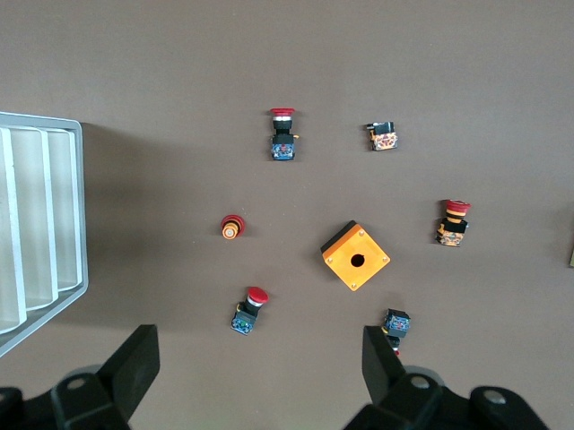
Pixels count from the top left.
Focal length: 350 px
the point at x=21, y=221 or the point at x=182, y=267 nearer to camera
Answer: The point at x=21, y=221
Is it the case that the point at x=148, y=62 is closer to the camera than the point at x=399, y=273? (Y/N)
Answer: Y
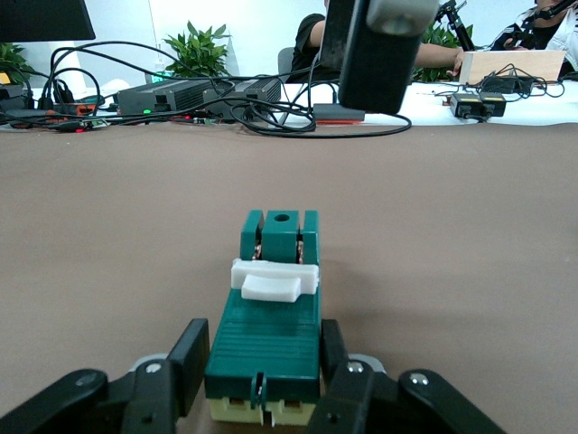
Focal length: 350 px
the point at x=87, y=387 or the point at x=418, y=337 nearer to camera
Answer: The point at x=87, y=387
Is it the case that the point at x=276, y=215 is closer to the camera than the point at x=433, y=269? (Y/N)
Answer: Y
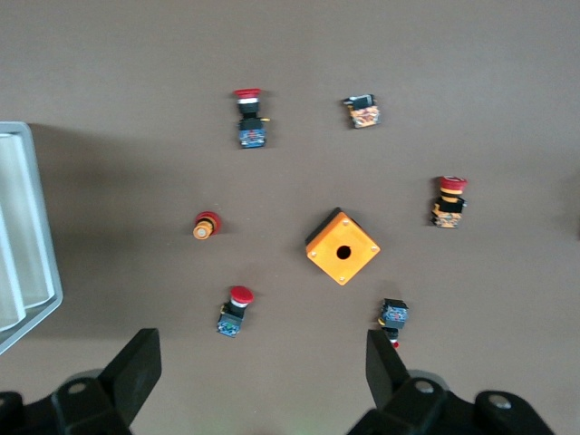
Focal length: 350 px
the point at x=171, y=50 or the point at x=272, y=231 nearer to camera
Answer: The point at x=171, y=50
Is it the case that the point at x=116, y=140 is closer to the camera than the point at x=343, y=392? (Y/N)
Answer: Y
